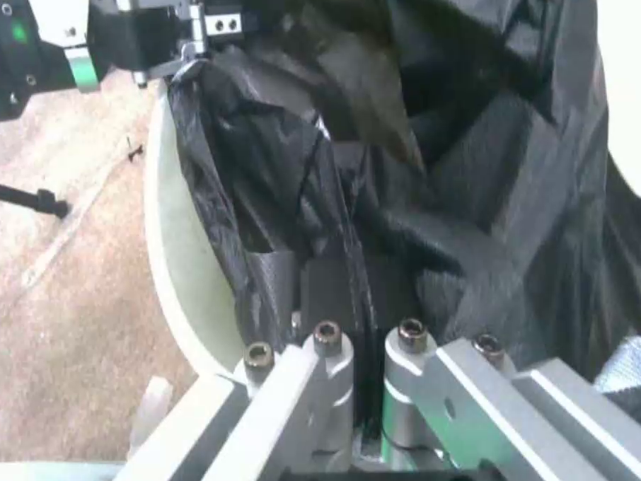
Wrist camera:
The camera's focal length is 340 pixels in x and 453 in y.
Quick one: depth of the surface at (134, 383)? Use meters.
0.574
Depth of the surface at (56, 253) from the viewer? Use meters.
0.737
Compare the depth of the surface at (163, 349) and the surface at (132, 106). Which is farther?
surface at (132, 106)
